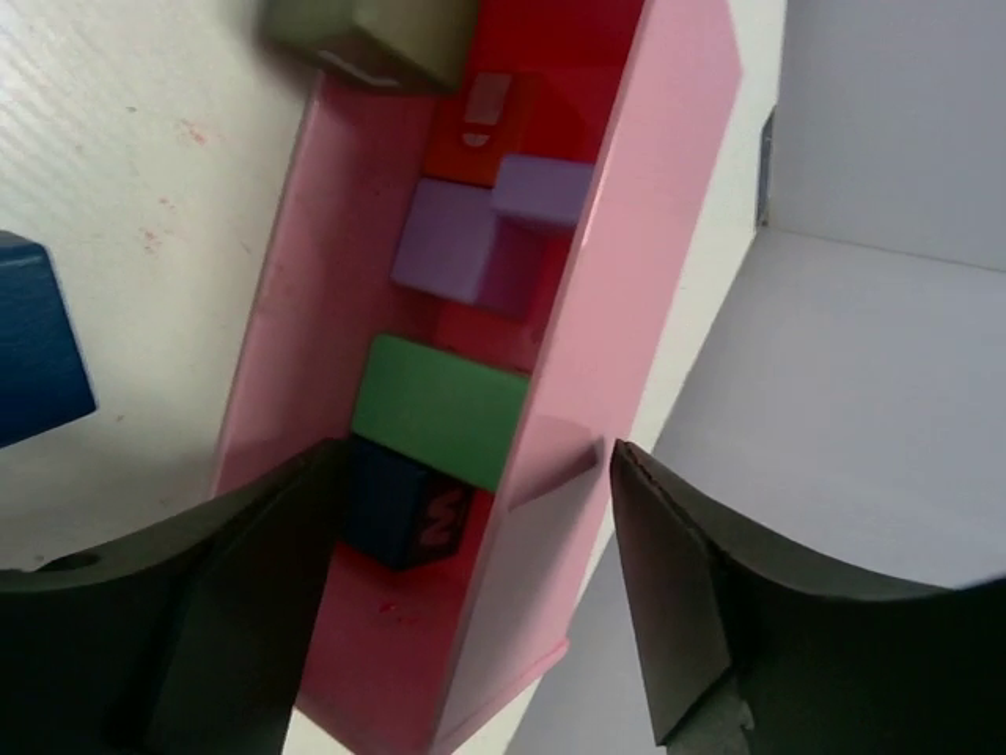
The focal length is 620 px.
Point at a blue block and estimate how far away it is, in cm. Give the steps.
Pixel: (47, 394)
Edges: (47, 255), (47, 430)
Apparent size = 430 - 255 = 175 px
Real size ≈ 2.7 cm
Depth = focal length · real size / apparent size = 620 · 2.7 / 175 = 9.6 cm
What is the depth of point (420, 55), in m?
0.12
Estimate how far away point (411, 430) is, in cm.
16.5
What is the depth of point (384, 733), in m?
0.11
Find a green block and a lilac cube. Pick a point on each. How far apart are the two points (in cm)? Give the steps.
Green block: at (445, 409), depth ≈ 16.0 cm
Lilac cube: at (462, 255), depth ≈ 15.8 cm
Gap in the image plane ≈ 4.0 cm
Depth gap = 16.0 - 15.8 = 0.2 cm
Distance = √(gap in the image plane² + depth gap²) = √(4.0² + 0.2²) = 4.0 cm
